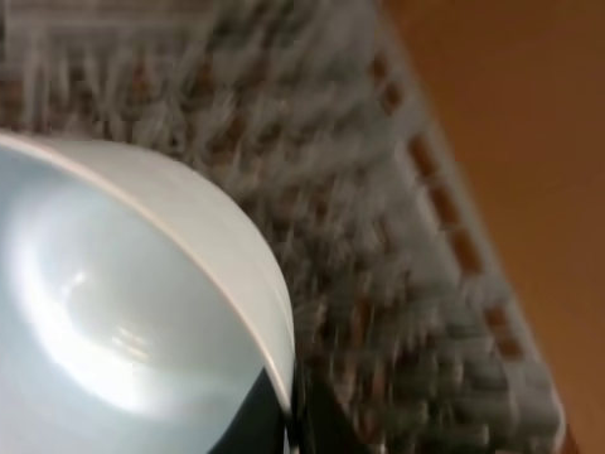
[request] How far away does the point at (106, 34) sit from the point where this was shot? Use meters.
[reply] around 0.311 m
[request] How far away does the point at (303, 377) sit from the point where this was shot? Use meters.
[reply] around 0.080 m
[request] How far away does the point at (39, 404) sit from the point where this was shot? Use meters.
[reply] around 0.122 m
